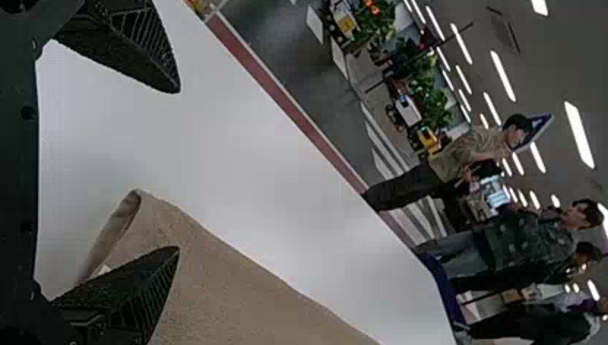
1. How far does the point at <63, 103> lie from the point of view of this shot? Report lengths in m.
0.292 m
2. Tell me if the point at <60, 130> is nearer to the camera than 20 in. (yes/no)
yes
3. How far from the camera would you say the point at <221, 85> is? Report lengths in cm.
54.2 cm
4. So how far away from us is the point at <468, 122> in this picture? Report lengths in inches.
262.7 in
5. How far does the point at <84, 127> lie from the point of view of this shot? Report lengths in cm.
29.7 cm
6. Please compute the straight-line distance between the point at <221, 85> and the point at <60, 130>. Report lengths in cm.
29.6 cm
